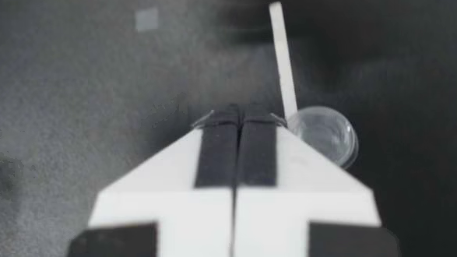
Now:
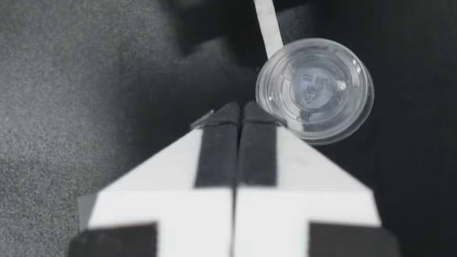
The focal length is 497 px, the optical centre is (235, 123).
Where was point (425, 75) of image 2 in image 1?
[395, 143]
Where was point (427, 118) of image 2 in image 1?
[393, 172]
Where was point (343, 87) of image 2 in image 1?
[337, 141]
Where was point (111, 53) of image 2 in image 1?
[170, 102]
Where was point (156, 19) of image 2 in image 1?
[206, 82]
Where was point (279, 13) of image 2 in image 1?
[296, 89]
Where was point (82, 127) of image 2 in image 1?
[142, 153]
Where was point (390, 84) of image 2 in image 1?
[370, 146]
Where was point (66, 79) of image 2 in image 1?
[133, 117]
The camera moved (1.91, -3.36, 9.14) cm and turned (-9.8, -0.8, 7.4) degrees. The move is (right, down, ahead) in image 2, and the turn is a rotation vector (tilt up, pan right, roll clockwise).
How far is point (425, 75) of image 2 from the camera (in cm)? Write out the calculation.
Match in image 1: (395, 143)
Lens distortion: small
Corrected for the turn = (395, 143) rotated by (9.8, 0.8, -7.4) degrees = (400, 36)
Parallax in y = 36 - 75 = -39 px
Pixels from centre = 36 - 123 = -87 px
Depth = (focal length · move down - pixels from centre · move ahead) / parallax = (497 · (-3.36) - (-87) · 9.14) / (-39) = (-1669.92 - (-795.18)) / (-39) = -874.74 / (-39) = 22.4 cm
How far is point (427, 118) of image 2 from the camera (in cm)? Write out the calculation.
Match in image 1: (393, 172)
Lens distortion: small
Corrected for the turn = (393, 172) rotated by (9.8, 0.8, -7.4) degrees = (400, 66)
Parallax in y = 66 - 118 = -52 px
Pixels from centre = 66 - 123 = -57 px
Depth = (focal length · move down - pixels from centre · move ahead) / parallax = (497 · (-3.36) - (-57) · 9.14) / (-52) = (-1669.92 - (-520.98)) / (-52) = -1148.94 / (-52) = 22.1 cm
